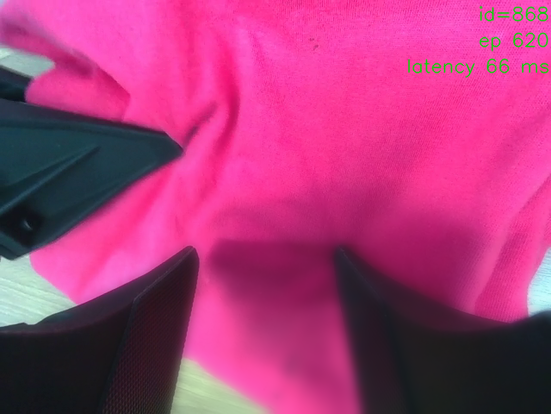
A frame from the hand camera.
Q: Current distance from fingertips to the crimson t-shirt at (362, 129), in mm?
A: 66 millimeters
